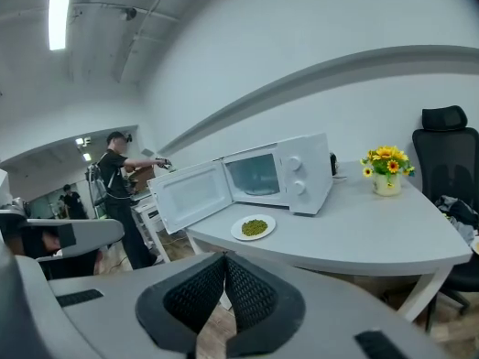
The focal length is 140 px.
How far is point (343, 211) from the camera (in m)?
0.362
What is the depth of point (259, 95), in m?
1.149
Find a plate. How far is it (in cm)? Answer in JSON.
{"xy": [237, 228], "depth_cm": 47.4}
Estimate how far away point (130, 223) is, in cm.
137.1
